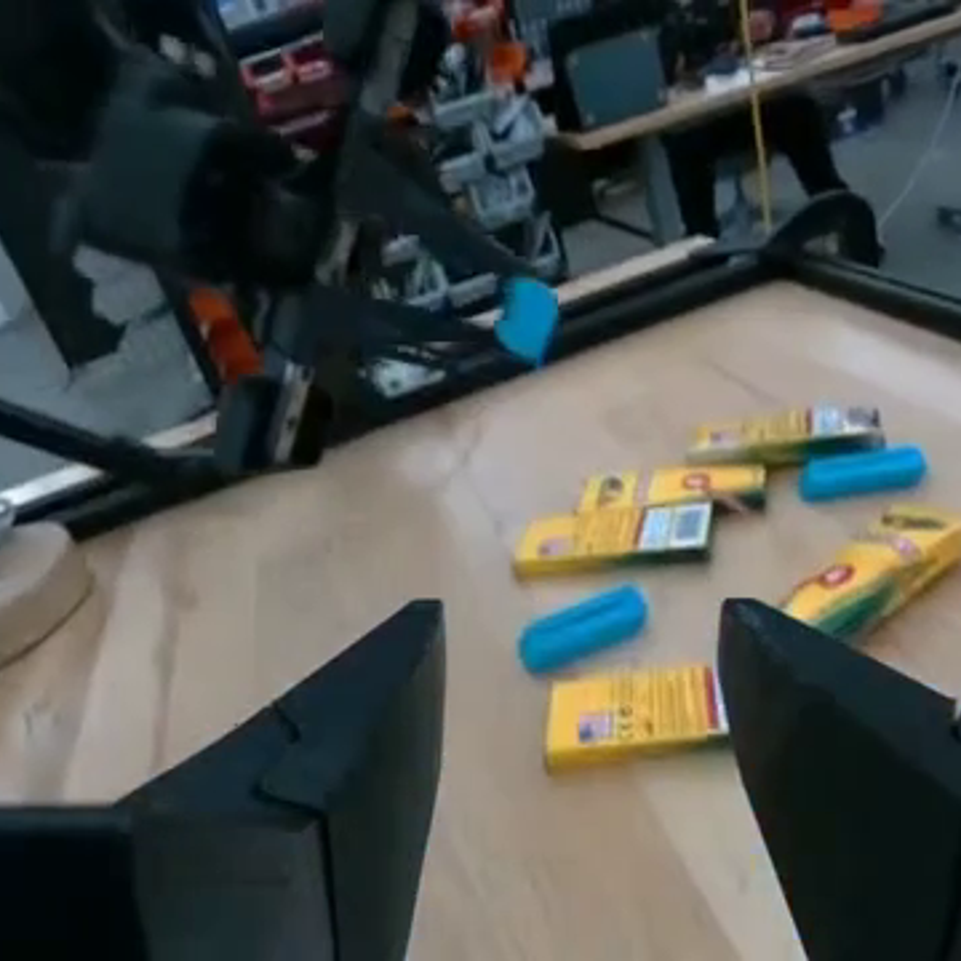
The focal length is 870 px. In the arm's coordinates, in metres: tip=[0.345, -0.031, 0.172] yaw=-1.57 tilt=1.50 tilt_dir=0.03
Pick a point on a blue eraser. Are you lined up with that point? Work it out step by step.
Blue eraser: pixel (596, 623)
Going straight down, the gripper lands: below the image
Gap right in the image ~ -0.015 m
Gap up in the image ~ 0.219 m
Image right, in the arm's axes = (cos(yaw), sin(yaw)) = (cos(-1.57), sin(-1.57)) = (0.001, -1.000)
Image up, in the arm's axes = (-sin(yaw), cos(yaw)) = (1.000, 0.001)
Move = gap right * image right + gap up * image up = -0.015 * (0.001, -1.000) + 0.219 * (1.000, 0.001) = (0.219, 0.015) m
Target = tip + move = (0.345, -0.031) + (0.219, 0.015) = (0.564, -0.016) m
Distance to move = sqrt(0.219**2 + 0.015**2) = 0.220 m
Lined up (within 0.02 m)? 0.220 >= 0.02, so no
